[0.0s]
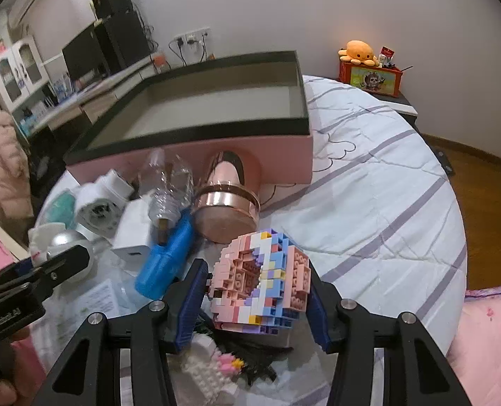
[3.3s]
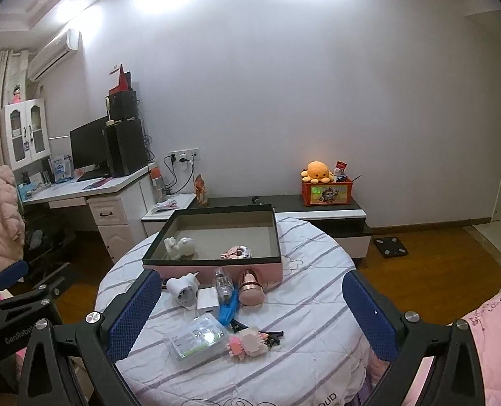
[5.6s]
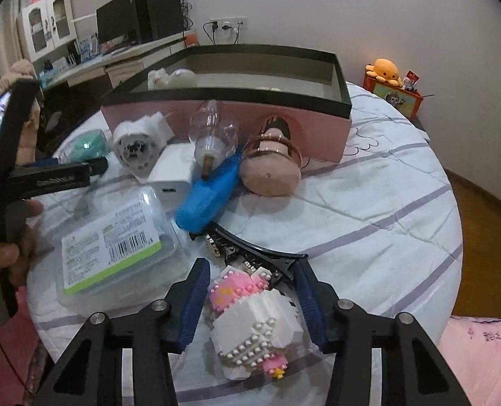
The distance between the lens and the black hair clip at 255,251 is 12.5 cm.
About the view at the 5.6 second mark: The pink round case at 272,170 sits 14.4 cm from the camera.
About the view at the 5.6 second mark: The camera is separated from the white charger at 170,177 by 15.3 cm.
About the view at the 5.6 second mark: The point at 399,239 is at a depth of 13.2 cm.
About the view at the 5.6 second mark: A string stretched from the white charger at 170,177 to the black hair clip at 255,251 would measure 8.3 cm.
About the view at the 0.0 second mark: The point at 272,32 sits 93.2 cm from the camera.
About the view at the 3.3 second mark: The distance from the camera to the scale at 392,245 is 146.6 cm.
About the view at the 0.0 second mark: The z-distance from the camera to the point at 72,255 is 11.2 cm.
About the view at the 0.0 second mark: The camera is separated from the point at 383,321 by 6.3 cm.
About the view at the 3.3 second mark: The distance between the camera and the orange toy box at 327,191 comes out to 134.1 cm.
